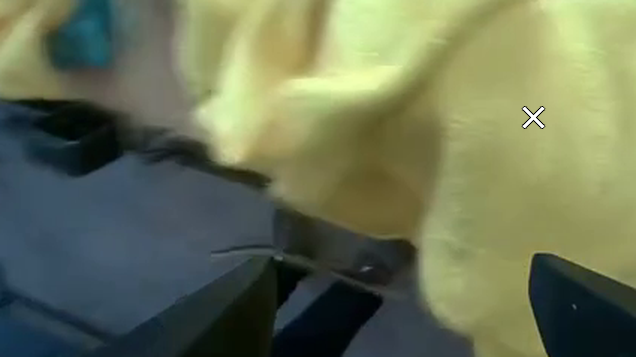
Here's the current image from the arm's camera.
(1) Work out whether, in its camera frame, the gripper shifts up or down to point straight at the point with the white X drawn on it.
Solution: up
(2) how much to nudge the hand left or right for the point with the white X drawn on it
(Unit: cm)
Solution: right: 4.4
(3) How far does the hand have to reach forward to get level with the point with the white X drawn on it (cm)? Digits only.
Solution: 5.8
